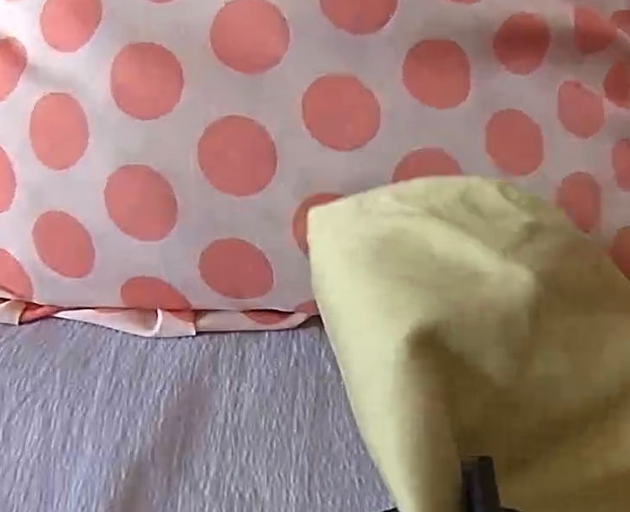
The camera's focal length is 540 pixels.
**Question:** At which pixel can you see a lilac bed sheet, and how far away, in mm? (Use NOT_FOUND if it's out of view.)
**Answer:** (17, 472), 158 mm

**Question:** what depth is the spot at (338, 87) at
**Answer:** Approx. 188 mm

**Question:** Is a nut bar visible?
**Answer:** No

